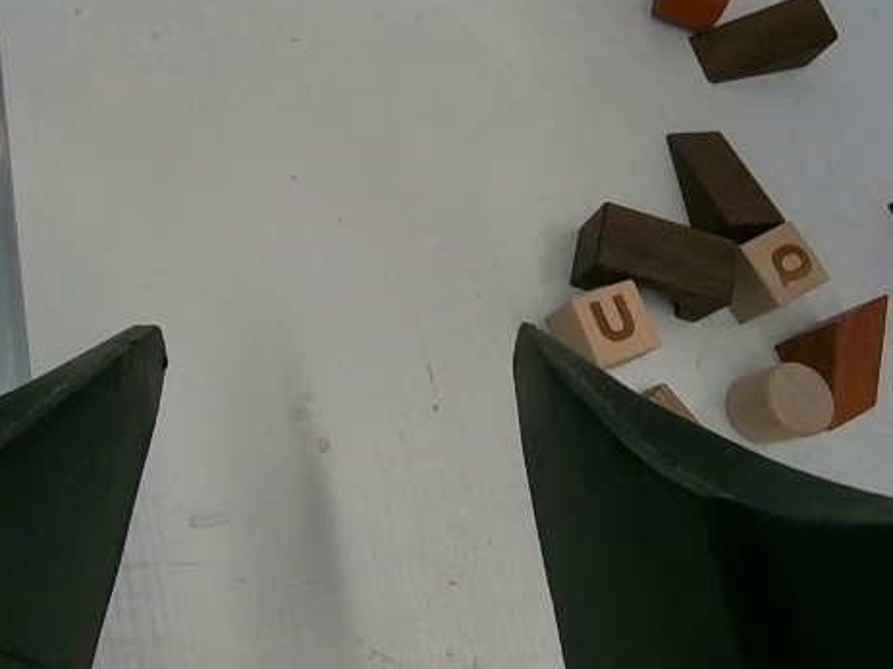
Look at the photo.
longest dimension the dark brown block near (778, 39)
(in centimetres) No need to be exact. 6 cm end to end.
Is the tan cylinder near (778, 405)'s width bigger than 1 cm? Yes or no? Yes.
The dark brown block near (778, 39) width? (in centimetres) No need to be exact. Probably around 3 cm.
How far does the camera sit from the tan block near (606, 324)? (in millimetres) Somewhere near 300 mm.
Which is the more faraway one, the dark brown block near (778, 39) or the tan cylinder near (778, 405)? The dark brown block is further away.
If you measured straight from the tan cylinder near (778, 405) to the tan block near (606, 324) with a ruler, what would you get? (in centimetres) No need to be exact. Around 7 cm.
